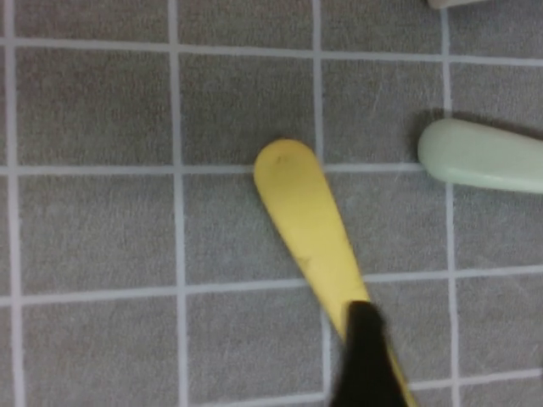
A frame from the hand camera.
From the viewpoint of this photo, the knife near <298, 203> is 18 centimeters away.
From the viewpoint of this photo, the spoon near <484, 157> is 20 centimeters away.
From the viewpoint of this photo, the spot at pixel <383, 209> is 20 centimeters away.
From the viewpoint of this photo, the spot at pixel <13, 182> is 17 centimeters away.
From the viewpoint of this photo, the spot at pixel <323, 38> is 19 centimeters away.
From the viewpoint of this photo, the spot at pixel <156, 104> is 18 centimeters away.
